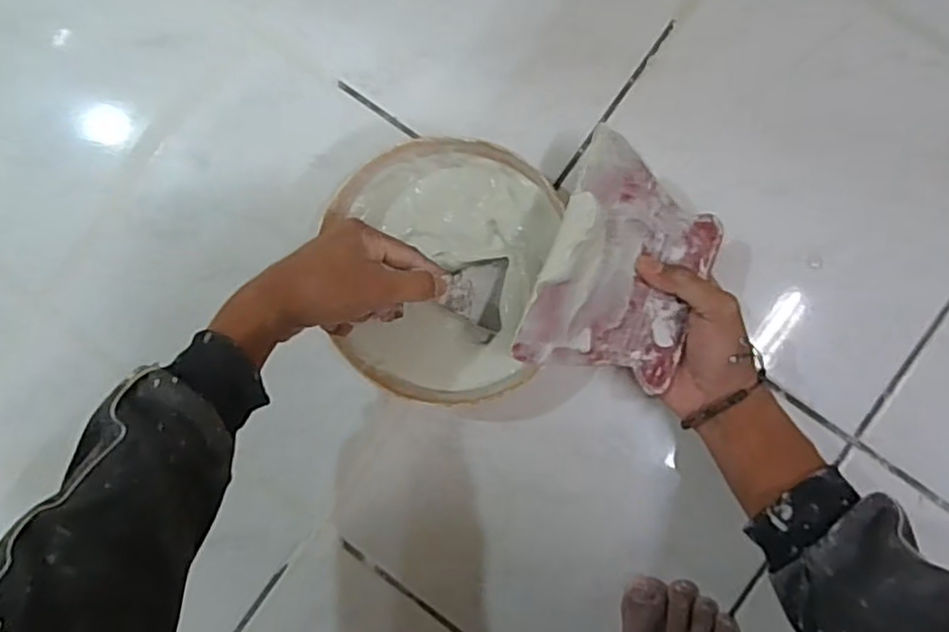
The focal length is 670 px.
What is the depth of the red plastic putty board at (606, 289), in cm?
46.1
